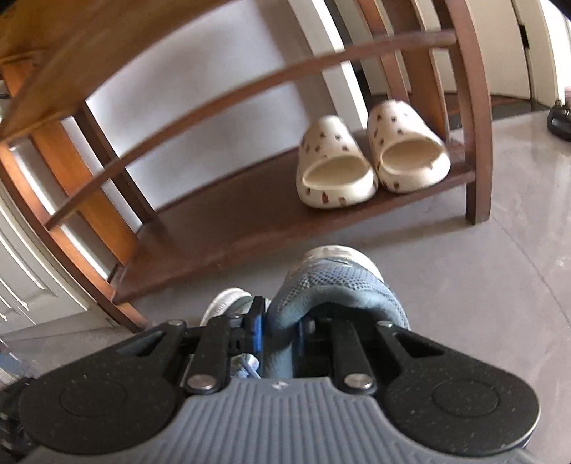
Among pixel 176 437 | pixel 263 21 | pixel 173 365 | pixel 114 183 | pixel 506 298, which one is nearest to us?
pixel 176 437

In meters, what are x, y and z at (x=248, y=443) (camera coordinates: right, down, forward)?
(-0.008, 0.041, 0.041)

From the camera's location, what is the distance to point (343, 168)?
35.3 centimetres

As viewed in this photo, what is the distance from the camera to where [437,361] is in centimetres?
6.4

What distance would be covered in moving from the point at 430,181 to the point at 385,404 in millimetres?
325

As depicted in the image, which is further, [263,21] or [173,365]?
[263,21]

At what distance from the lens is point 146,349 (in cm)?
7.7

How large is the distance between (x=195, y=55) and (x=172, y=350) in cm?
57.2

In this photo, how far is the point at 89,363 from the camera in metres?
0.057

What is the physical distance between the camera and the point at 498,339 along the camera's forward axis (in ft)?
0.739

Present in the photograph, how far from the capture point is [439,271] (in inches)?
13.38

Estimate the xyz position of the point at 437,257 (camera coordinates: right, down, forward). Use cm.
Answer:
(22.9, 2.5, 35.8)

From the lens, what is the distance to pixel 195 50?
41.8 centimetres

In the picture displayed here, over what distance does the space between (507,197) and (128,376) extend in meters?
0.568

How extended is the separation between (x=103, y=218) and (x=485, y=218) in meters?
0.778

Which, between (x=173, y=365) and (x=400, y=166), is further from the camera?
(x=400, y=166)

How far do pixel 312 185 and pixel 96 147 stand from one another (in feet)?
1.848

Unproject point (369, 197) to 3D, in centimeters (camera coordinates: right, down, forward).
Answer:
(11.1, -5.9, 34.7)

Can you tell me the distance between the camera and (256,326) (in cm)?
10.1

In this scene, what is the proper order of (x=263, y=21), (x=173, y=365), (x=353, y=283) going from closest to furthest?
(x=173, y=365), (x=353, y=283), (x=263, y=21)

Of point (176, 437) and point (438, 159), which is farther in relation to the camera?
point (438, 159)

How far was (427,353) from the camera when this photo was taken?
7.2cm

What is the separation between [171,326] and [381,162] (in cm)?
32.2
